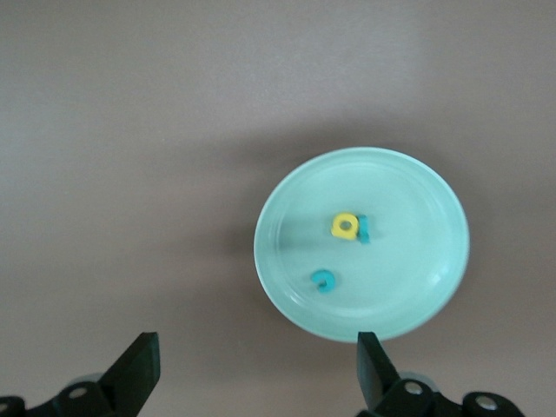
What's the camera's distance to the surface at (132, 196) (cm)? 33.8
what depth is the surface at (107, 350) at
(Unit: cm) 39.7
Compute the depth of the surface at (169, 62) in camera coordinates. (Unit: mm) 298
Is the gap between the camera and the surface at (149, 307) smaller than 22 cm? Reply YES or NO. NO
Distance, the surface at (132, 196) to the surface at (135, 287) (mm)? 104
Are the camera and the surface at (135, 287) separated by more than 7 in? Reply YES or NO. YES
